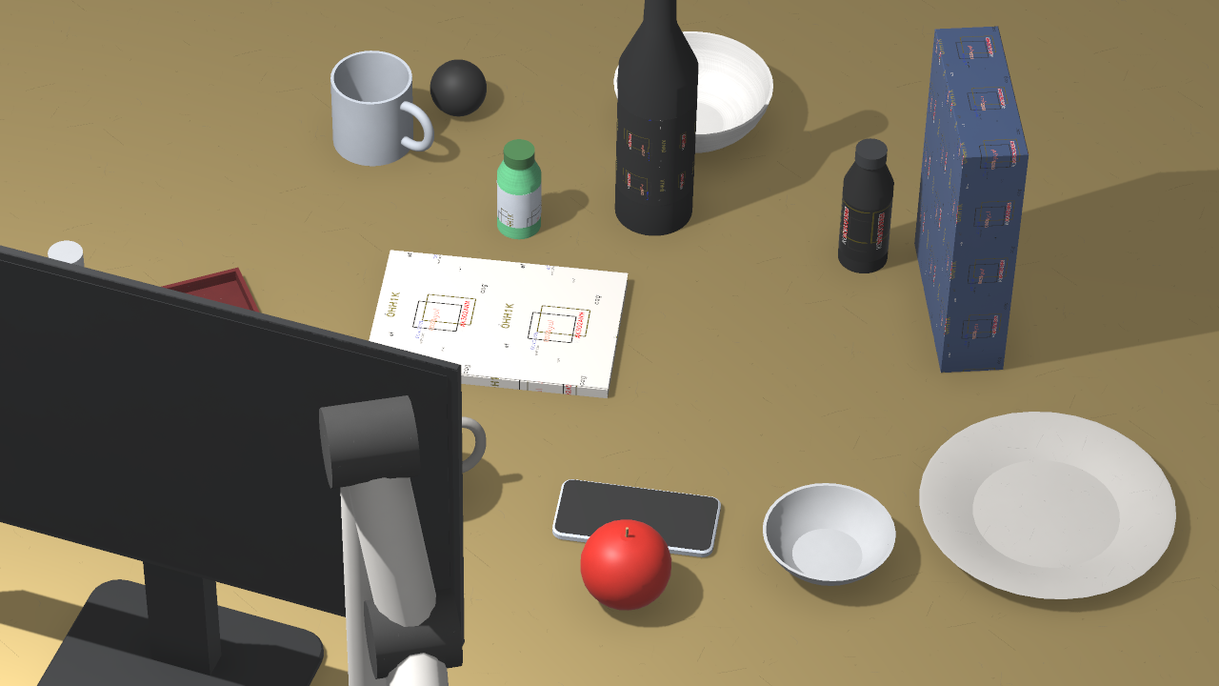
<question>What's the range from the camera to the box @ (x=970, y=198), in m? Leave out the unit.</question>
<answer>3.71</answer>
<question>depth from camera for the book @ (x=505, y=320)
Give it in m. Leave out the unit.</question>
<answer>3.89</answer>
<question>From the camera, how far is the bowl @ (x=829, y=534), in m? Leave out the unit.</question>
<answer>3.71</answer>
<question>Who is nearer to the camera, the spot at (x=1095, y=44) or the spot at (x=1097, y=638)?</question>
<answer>spot at (x=1097, y=638)</answer>
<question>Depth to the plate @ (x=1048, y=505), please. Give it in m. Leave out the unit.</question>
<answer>3.74</answer>
